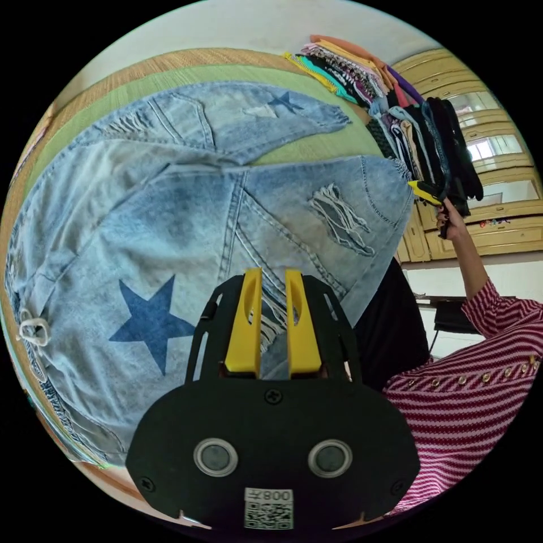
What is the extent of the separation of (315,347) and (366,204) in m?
0.347

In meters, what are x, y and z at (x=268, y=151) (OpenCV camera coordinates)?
(-0.008, -0.203, 0.212)

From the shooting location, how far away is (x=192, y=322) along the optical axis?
154 mm

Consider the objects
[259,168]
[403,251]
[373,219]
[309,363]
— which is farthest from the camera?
[403,251]

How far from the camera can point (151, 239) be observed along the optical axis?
136 millimetres

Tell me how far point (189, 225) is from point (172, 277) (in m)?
0.060

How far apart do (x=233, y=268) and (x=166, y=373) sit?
5.74 inches

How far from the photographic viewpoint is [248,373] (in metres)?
0.061

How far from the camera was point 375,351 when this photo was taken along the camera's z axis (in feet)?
0.821

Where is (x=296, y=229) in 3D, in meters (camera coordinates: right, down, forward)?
(0.032, -0.067, 0.220)

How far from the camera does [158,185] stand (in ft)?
0.452

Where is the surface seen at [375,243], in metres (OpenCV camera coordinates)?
(0.206, -0.067, 0.280)

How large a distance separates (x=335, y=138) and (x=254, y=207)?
32.8cm

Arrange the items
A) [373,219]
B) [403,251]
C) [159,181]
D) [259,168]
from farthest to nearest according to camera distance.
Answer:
[403,251], [373,219], [259,168], [159,181]

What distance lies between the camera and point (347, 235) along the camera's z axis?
258 mm

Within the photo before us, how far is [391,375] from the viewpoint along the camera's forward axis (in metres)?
0.224

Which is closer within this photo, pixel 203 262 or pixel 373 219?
pixel 203 262

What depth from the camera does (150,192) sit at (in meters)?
0.132

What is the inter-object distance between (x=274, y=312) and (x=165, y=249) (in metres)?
0.147

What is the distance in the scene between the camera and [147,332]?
0.131 meters

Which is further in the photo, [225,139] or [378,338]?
[378,338]

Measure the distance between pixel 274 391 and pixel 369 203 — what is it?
1.258ft

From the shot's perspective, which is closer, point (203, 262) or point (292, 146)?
point (203, 262)
